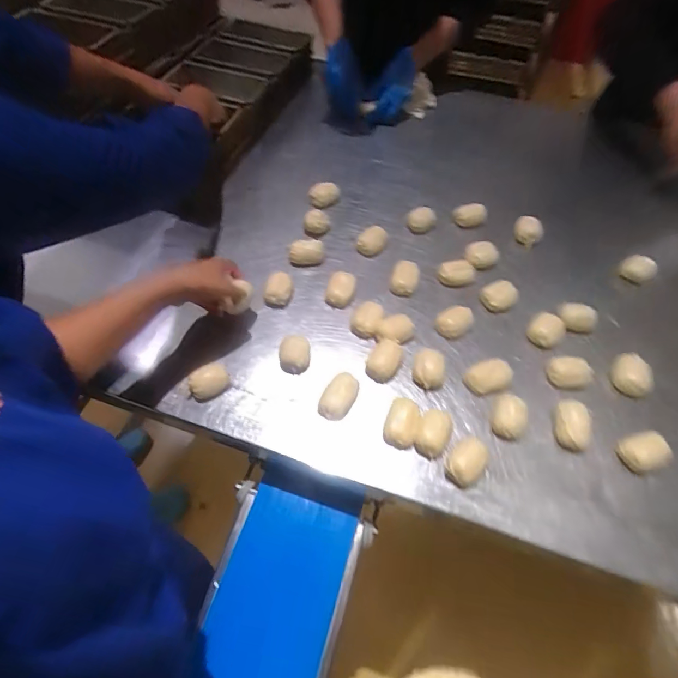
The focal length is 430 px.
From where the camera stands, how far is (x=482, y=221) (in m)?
0.782

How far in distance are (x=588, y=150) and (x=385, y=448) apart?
1090 millimetres

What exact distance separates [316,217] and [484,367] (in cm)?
39.5

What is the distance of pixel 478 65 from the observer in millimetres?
1601

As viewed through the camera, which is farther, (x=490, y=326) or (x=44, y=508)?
(x=490, y=326)

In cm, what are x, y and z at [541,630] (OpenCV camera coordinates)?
(48.3, 69.6, 101.7)

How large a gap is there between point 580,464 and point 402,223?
490mm

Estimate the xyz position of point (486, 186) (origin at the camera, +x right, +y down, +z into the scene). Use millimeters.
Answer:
(390, -403, 1126)

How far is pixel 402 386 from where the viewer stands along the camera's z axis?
615 mm

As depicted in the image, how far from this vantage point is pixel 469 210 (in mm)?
772

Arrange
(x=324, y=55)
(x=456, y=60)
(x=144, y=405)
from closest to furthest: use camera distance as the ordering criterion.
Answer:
(x=144, y=405)
(x=324, y=55)
(x=456, y=60)

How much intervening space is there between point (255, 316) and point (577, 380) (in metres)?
0.483

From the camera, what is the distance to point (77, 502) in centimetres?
24.5

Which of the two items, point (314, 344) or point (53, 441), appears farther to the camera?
point (314, 344)

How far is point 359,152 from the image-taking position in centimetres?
94.0

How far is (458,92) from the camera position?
102.2 cm

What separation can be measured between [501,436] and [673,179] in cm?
66.2

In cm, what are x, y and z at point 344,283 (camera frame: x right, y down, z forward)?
(0.8, -9.0, 69.0)

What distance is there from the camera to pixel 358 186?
89.8 cm

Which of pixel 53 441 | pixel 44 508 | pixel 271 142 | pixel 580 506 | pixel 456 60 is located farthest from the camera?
pixel 456 60

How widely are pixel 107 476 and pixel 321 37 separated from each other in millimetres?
1209

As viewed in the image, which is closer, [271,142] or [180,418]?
[180,418]

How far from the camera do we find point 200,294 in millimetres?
568
